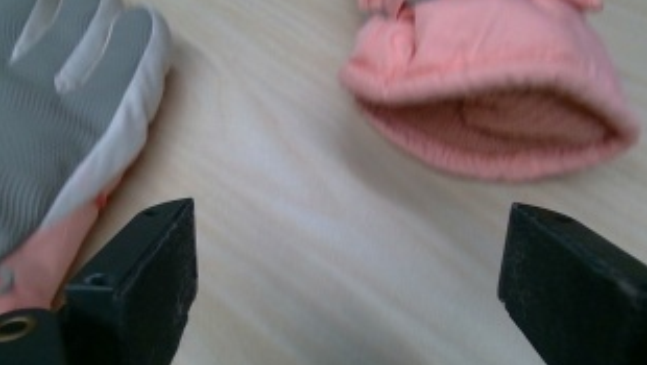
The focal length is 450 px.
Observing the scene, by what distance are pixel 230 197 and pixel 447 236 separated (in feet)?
0.264

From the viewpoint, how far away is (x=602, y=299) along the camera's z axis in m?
0.072

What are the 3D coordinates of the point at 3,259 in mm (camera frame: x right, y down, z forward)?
(-94, 23, 127)

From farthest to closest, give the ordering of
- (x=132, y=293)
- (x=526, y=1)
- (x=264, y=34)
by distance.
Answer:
(x=264, y=34) > (x=526, y=1) > (x=132, y=293)

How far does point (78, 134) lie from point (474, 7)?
13.7 cm

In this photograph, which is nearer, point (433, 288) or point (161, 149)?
point (433, 288)

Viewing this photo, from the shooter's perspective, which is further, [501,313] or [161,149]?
[161,149]

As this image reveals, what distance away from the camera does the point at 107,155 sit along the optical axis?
0.153m

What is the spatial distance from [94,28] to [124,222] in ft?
0.254

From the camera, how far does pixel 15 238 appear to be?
128 mm

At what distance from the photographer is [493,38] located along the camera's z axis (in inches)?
5.47

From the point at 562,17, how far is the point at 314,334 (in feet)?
0.418

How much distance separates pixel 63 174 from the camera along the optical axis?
143 mm

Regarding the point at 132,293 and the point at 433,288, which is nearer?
the point at 132,293

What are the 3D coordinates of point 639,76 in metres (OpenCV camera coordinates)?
(0.132, -0.044, 0.195)

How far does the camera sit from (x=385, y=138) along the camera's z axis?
0.182m

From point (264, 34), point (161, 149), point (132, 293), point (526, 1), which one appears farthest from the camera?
point (264, 34)

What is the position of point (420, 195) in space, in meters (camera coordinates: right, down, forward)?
(0.036, 0.005, 0.170)

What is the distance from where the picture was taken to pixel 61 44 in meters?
0.171

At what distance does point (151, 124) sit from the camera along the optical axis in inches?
7.33

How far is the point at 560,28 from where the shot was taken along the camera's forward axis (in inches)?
5.47

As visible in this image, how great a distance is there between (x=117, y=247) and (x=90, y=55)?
0.123m

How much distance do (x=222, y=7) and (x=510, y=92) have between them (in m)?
0.142
